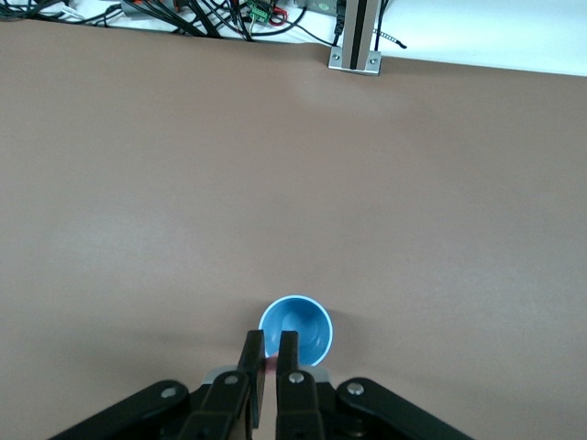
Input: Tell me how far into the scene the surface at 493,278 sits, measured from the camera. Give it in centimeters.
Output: 48.0 cm
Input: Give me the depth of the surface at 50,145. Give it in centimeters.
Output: 57.0 cm
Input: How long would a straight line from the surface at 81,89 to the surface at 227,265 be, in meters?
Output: 0.397 m
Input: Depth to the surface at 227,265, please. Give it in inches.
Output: 20.0 in
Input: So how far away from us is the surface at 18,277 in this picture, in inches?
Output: 20.5 in
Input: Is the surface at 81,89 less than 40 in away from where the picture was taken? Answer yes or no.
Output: yes
